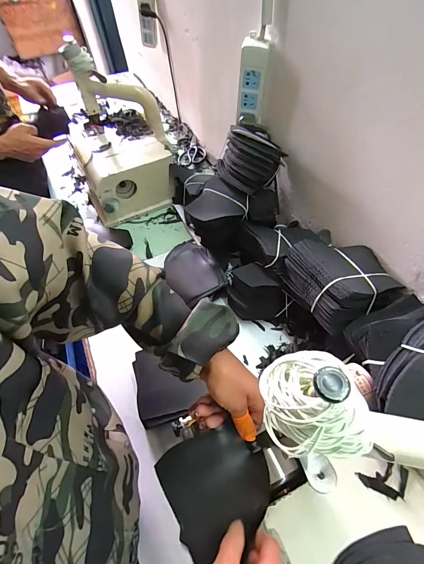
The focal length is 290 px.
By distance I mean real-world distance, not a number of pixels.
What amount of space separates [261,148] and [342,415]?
48.7cm

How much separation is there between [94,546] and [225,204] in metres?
0.538

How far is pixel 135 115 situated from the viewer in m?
0.872

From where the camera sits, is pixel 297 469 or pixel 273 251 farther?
pixel 273 251

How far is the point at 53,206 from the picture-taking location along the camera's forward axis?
11.37 inches

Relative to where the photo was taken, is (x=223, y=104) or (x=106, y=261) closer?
(x=106, y=261)

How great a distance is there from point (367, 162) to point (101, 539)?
0.620 meters

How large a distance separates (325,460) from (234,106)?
92.4cm

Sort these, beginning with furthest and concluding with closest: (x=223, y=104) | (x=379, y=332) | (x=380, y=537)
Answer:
(x=223, y=104)
(x=379, y=332)
(x=380, y=537)

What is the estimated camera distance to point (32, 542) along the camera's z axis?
23.0cm

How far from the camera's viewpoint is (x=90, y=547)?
0.281 metres

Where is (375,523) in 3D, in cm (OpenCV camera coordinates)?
(17.8, 26.2, 32.0)

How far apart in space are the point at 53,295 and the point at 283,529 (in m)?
0.350

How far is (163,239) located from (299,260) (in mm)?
408

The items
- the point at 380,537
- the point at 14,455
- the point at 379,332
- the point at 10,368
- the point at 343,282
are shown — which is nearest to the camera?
the point at 14,455

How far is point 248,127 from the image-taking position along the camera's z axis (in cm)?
62.6

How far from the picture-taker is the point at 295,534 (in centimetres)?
31.9

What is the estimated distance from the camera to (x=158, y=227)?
0.827 meters

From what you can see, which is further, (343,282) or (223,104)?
(223,104)

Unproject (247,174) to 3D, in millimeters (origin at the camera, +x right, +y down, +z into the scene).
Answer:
(69, -210, 574)

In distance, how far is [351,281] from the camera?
46.5 cm

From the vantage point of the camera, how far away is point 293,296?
0.546 m

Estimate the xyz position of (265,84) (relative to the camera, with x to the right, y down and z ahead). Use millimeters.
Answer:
(106, -393, 586)
